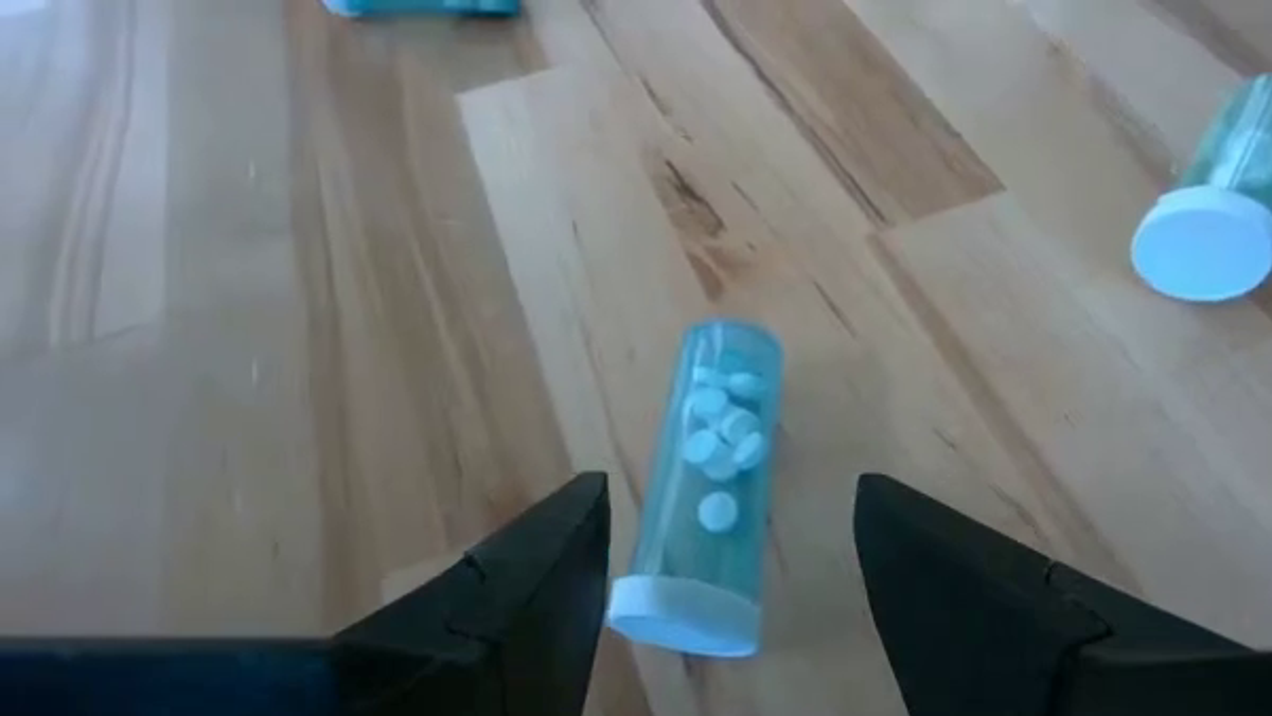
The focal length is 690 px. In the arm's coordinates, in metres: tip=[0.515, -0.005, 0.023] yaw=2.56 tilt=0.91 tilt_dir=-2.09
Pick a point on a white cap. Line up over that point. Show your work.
White cap: at (1209, 234)
Spot straight below the gripper: (746, 535)
Error right in the picture ≈ 0.105 m
Error up in the picture ≈ 0.066 m
Picture right, in the arm's axes = (cos(yaw), sin(yaw)) = (cos(2.56), sin(2.56)) = (-0.836, 0.549)
Picture up, in the arm's axes = (-sin(yaw), cos(yaw)) = (-0.549, -0.836)
Move = error right × picture right + error up × picture up = 0.105 × (-0.836, 0.549) + 0.066 × (-0.549, -0.836) = (-0.124, 0.002) m
Target = tip + move = (0.515, -0.005) + (-0.124, 0.002) = (0.391, -0.003) m
Length of the move = √((-0.124)² + 0.002²) = 0.124 m
Lined up before moving (within 0.02 m)? 0.124 ≥ 0.02, so no
